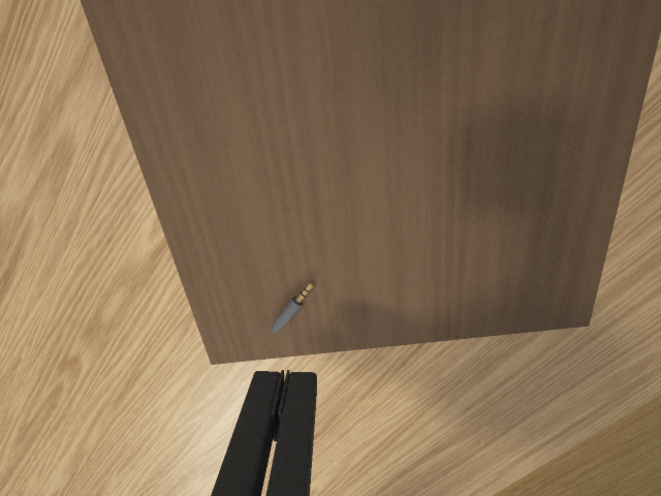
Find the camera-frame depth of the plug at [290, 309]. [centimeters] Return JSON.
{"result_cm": 15.5}
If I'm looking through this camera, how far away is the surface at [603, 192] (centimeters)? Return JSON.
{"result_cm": 13.8}
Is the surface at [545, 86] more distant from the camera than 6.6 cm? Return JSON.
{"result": true}
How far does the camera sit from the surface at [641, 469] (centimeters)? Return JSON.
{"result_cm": 145.6}
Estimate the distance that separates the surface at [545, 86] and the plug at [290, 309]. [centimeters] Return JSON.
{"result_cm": 15.9}
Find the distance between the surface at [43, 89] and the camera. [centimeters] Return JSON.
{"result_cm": 12.3}
